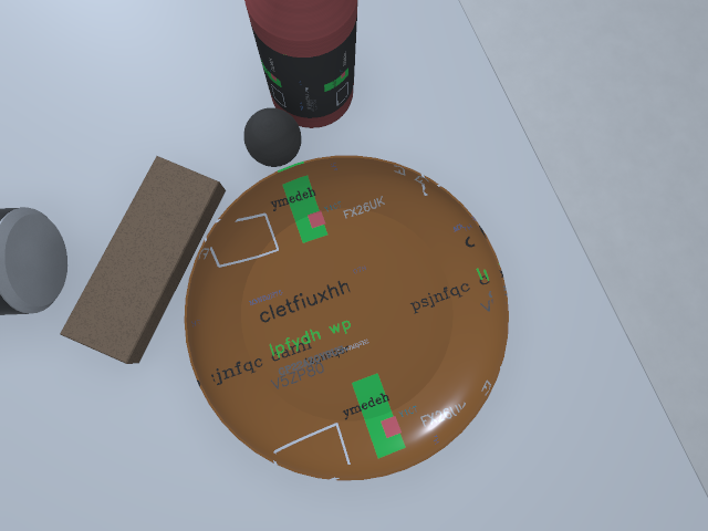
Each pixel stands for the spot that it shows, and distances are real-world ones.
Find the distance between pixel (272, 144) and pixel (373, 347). 6.0 in
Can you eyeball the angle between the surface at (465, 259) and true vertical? 59 degrees
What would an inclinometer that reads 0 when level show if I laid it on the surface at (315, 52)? 90 degrees
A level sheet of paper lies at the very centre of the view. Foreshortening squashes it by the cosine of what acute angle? 11 degrees
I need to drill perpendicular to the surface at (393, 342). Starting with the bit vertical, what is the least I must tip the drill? 0 degrees
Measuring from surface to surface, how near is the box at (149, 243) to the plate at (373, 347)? 0.5 in
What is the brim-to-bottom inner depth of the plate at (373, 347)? 0.9 in
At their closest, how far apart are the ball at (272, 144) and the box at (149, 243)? 1.1 in
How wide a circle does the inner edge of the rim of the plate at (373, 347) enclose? 8.0 in
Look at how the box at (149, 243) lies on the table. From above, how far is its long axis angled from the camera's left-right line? 67 degrees
